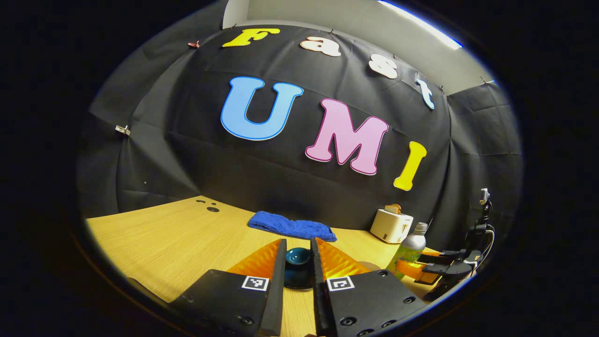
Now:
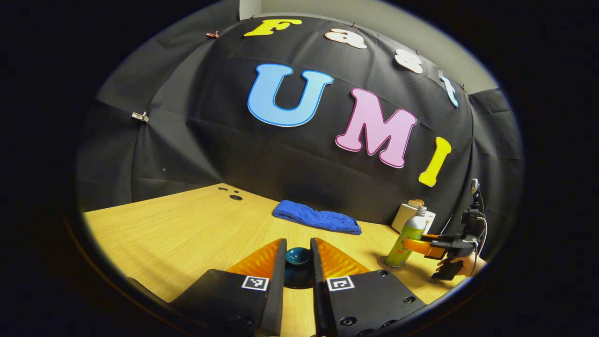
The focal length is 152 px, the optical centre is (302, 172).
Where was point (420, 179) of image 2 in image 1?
[395, 185]
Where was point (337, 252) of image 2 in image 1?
on the gripper
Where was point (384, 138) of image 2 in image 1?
[355, 147]
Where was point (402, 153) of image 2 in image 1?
[374, 160]
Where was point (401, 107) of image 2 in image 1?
[371, 115]
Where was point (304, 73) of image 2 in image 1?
[275, 85]
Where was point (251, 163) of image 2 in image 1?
[225, 175]
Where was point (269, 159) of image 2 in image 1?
[242, 172]
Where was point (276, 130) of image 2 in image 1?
[247, 143]
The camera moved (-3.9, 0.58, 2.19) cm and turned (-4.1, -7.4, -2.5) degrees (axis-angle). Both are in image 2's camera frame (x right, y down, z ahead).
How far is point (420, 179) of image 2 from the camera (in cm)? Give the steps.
In image 1: (395, 185)
Lens distortion: too large to triangulate
Estimated depth ≈ 64.9 cm
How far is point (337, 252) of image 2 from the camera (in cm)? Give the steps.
In image 1: it moves with the camera, so can't triangulate
Estimated depth ≈ 10.5 cm
